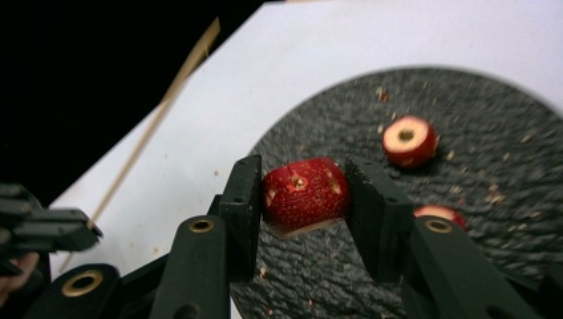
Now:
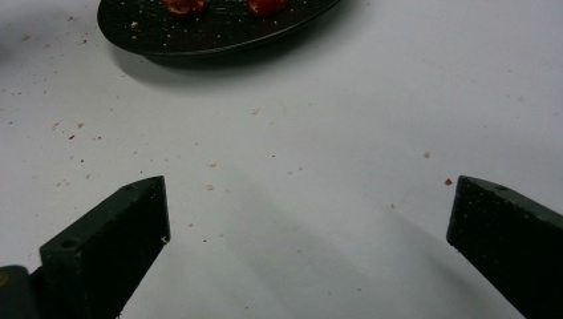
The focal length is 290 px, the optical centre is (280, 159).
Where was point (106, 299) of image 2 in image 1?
on the gripper
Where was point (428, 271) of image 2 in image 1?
out of view
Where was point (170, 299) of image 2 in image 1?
out of view
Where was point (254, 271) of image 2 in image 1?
out of view
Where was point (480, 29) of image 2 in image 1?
out of view
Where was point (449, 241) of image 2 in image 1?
on the gripper
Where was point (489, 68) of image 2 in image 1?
out of view
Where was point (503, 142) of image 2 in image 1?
out of view
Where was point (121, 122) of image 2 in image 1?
out of view
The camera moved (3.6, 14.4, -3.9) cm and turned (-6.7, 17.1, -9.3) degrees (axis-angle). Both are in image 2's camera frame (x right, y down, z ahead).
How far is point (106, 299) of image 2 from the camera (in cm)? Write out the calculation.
Match in image 1: it moves with the camera, so can't triangulate
Depth ~ 6.0 cm
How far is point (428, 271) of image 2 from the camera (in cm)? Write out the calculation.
Match in image 1: out of view, so can't triangulate
Depth ~ 10.4 cm
